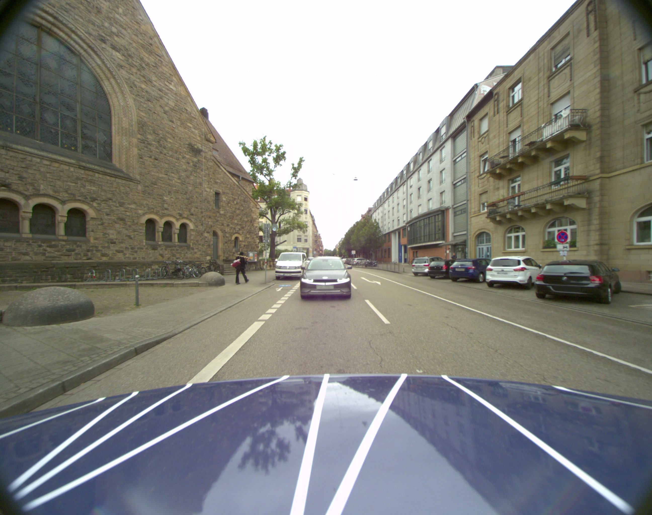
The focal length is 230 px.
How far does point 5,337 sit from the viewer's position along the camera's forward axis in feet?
14.4

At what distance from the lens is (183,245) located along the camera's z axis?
1628cm

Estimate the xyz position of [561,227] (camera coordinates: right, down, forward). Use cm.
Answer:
(1583, -216, 1546)

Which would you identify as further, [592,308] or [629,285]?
[629,285]

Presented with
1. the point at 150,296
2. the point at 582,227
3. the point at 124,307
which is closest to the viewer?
the point at 124,307

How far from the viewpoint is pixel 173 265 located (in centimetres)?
1523

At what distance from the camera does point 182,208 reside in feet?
52.1

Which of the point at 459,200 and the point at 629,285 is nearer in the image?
the point at 629,285

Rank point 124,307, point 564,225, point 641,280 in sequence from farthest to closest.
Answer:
1. point 564,225
2. point 641,280
3. point 124,307

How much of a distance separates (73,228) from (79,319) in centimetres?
982

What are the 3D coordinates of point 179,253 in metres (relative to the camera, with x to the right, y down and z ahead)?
(-10.12, -0.44, 15.69)

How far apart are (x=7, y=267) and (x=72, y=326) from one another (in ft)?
28.5

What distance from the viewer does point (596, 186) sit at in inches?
469

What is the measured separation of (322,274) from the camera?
8.96 metres

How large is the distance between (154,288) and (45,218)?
19.6ft

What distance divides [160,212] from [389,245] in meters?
46.8

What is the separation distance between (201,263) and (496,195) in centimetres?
2412

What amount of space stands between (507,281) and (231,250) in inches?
795

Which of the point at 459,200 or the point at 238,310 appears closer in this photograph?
the point at 238,310

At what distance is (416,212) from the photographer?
3750 cm

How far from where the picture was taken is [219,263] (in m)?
17.5

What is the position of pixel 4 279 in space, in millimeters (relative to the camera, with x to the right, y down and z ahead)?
(-13011, 766, 9225)

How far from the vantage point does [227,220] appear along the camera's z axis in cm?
2060
